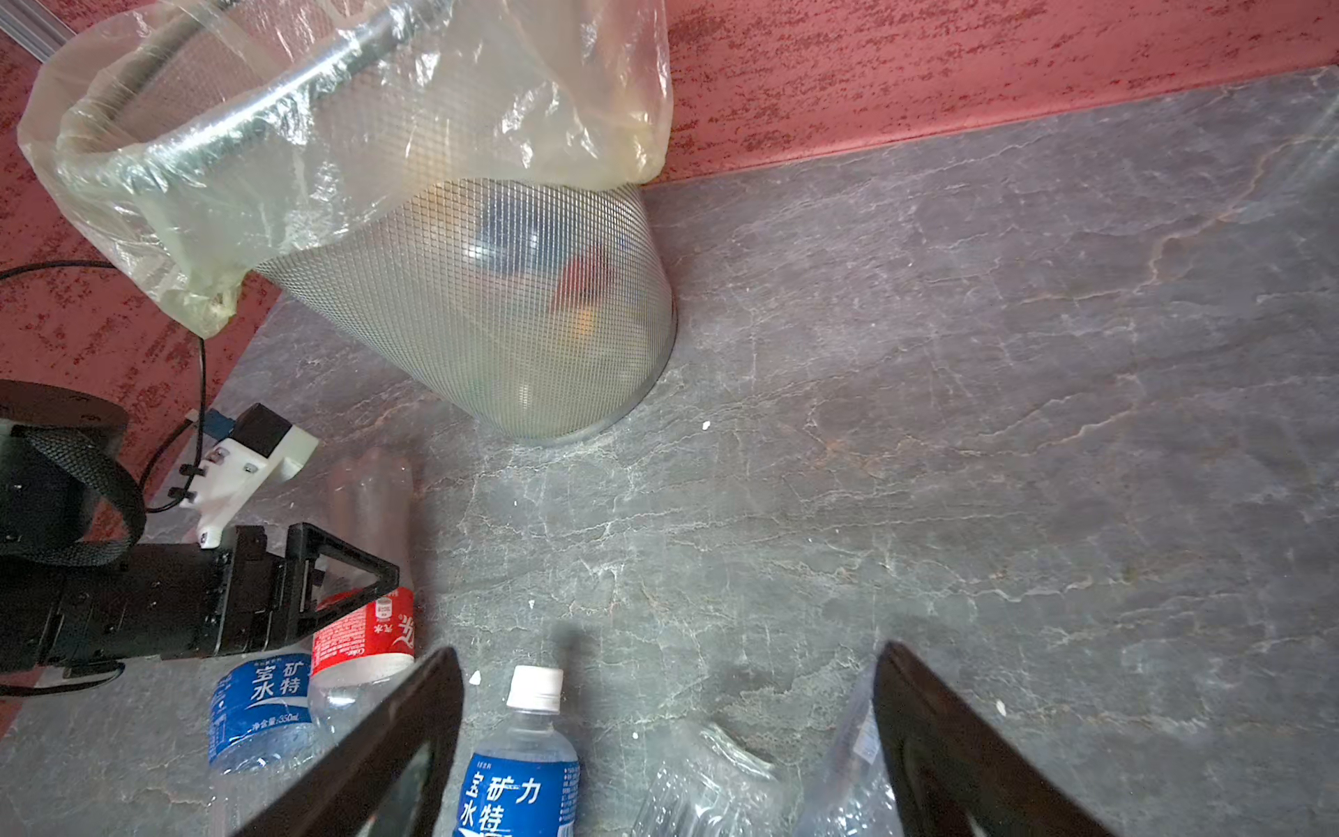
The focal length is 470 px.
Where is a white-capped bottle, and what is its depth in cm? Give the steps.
Location: (518, 789)
Edges: (475, 749), (576, 759)
Size in pixels = √((576 - 475)² + (759 - 749)²) = 101 px
Physical size ≈ 5.6 cm
Depth = focal length × physical size / size in pixels = 470 × 5.6 / 101 = 26.1 cm
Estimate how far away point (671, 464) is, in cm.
36.8
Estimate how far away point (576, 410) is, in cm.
36.7
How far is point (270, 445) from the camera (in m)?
0.322
